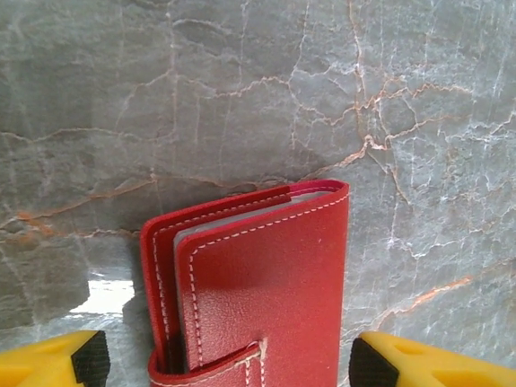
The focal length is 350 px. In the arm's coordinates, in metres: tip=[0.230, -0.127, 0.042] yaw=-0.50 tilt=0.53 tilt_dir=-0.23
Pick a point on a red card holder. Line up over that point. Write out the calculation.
Red card holder: pixel (245, 289)
Going straight down, the gripper lands at: (214, 330)
Offset right in the image ≈ 0.010 m
Offset up in the image ≈ 0.010 m
Image right, in the arm's axes = (cos(yaw), sin(yaw)) = (cos(-0.50), sin(-0.50)) = (0.878, -0.479)
Image up, in the arm's axes = (-sin(yaw), cos(yaw)) = (0.479, 0.878)
Move = offset right × image right + offset up × image up = 0.010 × (0.878, -0.479) + 0.010 × (0.479, 0.878) = (0.014, 0.004) m
Goal = tip + move = (0.230, -0.127) + (0.014, 0.004) = (0.244, -0.123) m
Distance to move = √(0.014² + 0.004²) = 0.015 m
Lined up before the move (within 0.02 m)? 0.015 < 0.02, so yes
